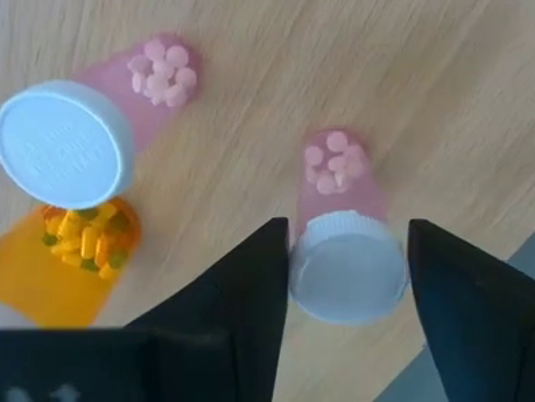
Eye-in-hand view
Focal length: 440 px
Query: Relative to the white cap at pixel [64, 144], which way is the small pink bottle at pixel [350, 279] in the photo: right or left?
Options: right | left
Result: right
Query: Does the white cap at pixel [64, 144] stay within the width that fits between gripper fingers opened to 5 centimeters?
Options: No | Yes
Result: Yes
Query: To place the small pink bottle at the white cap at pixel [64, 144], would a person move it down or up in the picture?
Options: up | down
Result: up
